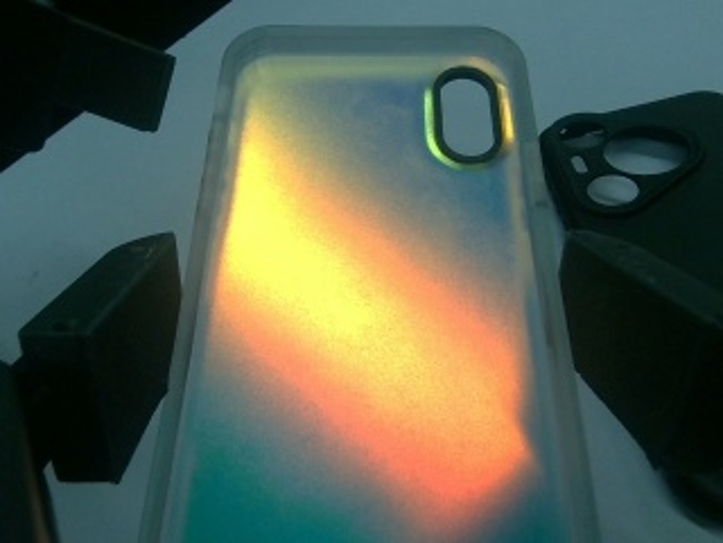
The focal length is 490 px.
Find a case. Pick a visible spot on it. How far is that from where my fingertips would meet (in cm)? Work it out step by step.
Where the fingertips would meet: at (372, 300), depth ~ 11.2 cm
Case: at (371, 424), depth ~ 7.7 cm
Forward = object depth - fingertip depth = 7.7 - 11.2 = -3.5 cm
Right of the fingertips ~ -0.3 cm
Down from the fingertips ~ 1.8 cm
Distance = sqrt(forward**2 + right**2 + down**2) = sqrt((-3.5)**2 + (-0.3)**2 + 1.8**2) = 3.9 cm
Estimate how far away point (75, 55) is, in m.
0.140
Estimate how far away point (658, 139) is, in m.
0.204
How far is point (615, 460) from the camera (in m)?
0.139
